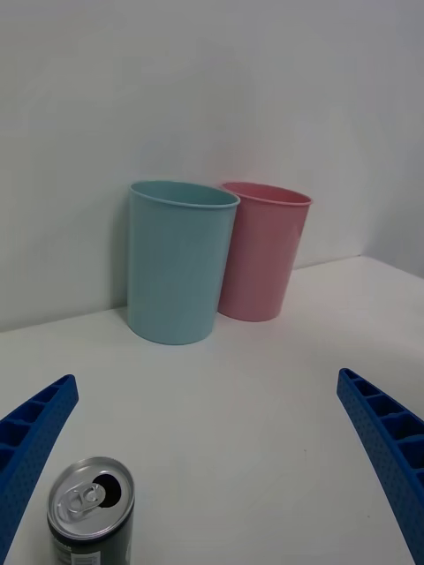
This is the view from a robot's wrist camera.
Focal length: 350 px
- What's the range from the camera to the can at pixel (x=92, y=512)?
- Seen from the camera, the can at pixel (x=92, y=512) lies at a depth of 20.8 cm.
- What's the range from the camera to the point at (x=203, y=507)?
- Seen from the camera, the point at (x=203, y=507) lies at a depth of 31.3 cm.
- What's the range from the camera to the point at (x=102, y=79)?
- Seen from the camera, the point at (x=102, y=79) lies at a depth of 45.9 cm.
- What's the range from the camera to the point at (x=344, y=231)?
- Seen from the camera, the point at (x=344, y=231) lies at a depth of 95.6 cm.
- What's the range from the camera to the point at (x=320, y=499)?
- Seen from the camera, the point at (x=320, y=499) lies at a depth of 33.3 cm.
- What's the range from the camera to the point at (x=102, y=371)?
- Seen from the camera, the point at (x=102, y=371) lies at a depth of 46.2 cm.
